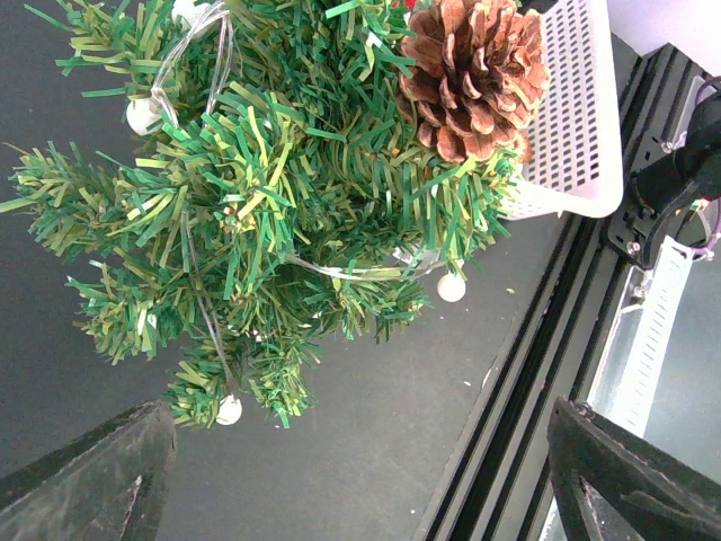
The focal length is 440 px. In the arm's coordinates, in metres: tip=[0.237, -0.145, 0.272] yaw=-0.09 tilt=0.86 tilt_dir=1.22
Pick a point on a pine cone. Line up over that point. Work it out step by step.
Pine cone: at (477, 87)
Going straight down, the gripper lands at: (267, 440)
Error right in the image: about 0.024 m
Error up in the image: about 0.081 m
Image right, in the arm's axes = (cos(yaw), sin(yaw)) = (cos(-0.09), sin(-0.09)) = (0.996, -0.090)
Image up, in the arm's axes = (-sin(yaw), cos(yaw)) = (0.090, 0.996)
Move = error right * image right + error up * image up = 0.024 * (0.996, -0.090) + 0.081 * (0.090, 0.996) = (0.031, 0.079) m
Target = tip + move = (0.237, -0.145) + (0.031, 0.079) = (0.268, -0.066) m
Distance to move = sqrt(0.031^2 + 0.079^2) = 0.085 m
Lined up before moving (within 0.02 m)? 0.085 >= 0.02, so no
